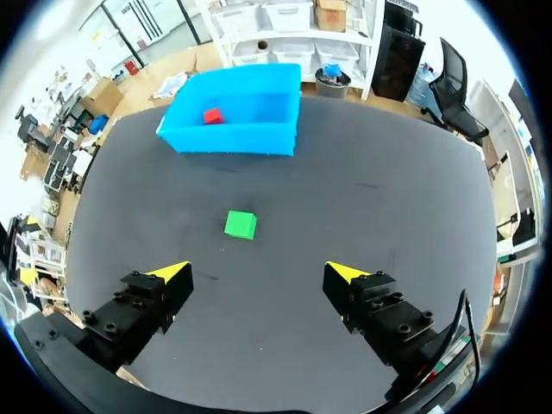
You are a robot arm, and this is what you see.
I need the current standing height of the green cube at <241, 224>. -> 2.9 centimeters.
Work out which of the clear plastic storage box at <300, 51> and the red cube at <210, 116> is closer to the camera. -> The red cube.
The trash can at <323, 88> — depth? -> 100.3 centimeters.
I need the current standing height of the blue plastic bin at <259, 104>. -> 6.9 centimeters.
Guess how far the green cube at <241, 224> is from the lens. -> 21.3 centimeters.
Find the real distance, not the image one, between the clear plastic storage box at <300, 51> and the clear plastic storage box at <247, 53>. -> 40.8 centimeters.
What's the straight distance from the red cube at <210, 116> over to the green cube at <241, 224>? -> 20.0 centimeters.
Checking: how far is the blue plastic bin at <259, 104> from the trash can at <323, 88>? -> 98.2 centimeters.
